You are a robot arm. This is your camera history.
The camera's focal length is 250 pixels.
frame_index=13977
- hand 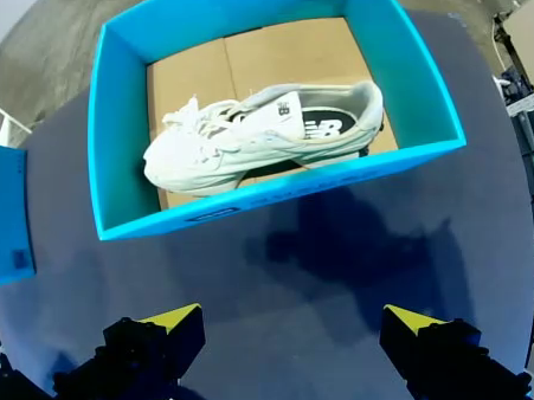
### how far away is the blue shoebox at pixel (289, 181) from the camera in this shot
7.5 inches.

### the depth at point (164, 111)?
13.9 inches.

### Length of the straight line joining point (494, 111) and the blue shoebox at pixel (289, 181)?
18.3 inches.

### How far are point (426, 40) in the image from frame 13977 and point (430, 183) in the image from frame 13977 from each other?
11.5 inches.

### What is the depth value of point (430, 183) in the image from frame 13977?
12.4 inches.

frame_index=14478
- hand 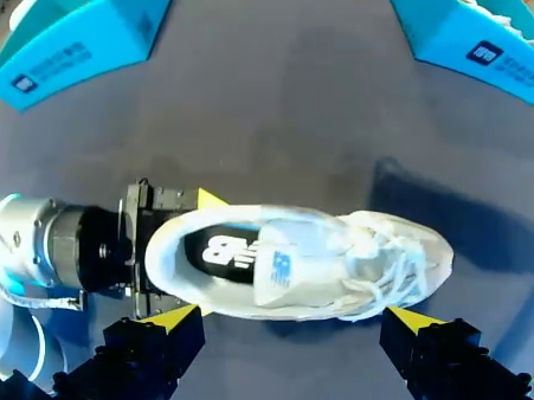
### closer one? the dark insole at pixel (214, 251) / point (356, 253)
Point (356, 253).

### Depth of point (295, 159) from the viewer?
10.9 inches.

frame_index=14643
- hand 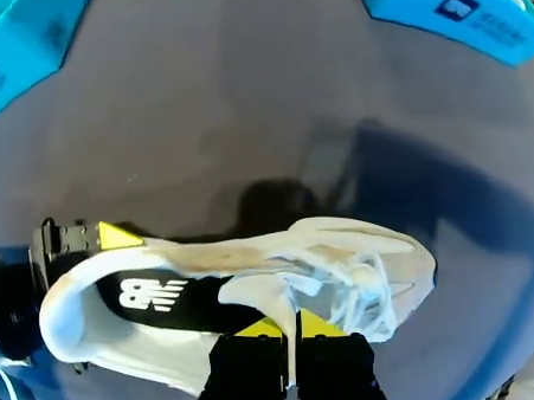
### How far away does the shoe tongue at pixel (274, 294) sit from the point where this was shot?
4.5 inches.

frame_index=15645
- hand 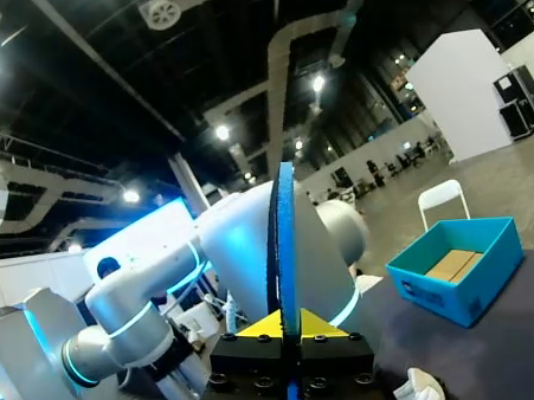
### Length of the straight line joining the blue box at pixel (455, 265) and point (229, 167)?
308.6 inches.

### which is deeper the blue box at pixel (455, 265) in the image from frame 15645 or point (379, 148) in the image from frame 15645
Point (379, 148) in the image from frame 15645.

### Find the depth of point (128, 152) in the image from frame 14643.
8.2 inches.

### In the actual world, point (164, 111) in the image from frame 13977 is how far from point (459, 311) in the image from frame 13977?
23.0 inches.

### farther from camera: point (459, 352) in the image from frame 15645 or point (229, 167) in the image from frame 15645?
Point (229, 167) in the image from frame 15645.

